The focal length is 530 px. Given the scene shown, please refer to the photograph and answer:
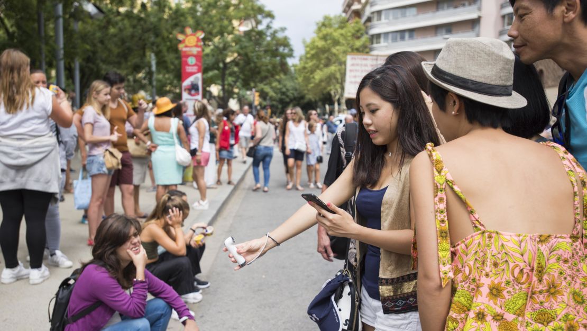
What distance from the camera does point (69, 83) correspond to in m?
23.0

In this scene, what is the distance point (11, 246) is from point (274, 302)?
2.33 meters

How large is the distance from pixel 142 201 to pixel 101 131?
3607 millimetres

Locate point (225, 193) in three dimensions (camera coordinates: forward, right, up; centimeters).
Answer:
(1080, -140, -57)

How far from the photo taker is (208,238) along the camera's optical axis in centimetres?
730

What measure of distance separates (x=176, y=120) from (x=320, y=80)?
56057mm

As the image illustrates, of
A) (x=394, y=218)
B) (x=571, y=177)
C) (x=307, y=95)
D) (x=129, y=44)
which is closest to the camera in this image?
(x=571, y=177)

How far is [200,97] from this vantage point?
571 inches

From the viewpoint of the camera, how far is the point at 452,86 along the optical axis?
5.41ft

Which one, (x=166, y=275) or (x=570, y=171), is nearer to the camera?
(x=570, y=171)

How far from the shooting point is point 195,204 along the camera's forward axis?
905 centimetres

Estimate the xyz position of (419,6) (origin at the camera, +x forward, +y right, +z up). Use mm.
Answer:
(63344, 15095, 19051)

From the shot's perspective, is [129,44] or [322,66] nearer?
[129,44]

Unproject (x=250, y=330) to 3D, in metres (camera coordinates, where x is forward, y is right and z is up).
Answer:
(4.20, -0.34, -1.31)

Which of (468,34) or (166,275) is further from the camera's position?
(468,34)

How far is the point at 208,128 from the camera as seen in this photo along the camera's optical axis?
956 cm

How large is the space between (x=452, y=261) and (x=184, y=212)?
3340 mm

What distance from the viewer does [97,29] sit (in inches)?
630

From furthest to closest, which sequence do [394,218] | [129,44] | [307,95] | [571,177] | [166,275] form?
[307,95] > [129,44] > [166,275] > [394,218] > [571,177]

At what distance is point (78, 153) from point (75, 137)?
4.30m

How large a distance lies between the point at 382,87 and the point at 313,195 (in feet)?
2.19

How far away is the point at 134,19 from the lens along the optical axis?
16797mm

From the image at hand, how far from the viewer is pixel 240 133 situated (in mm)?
16547
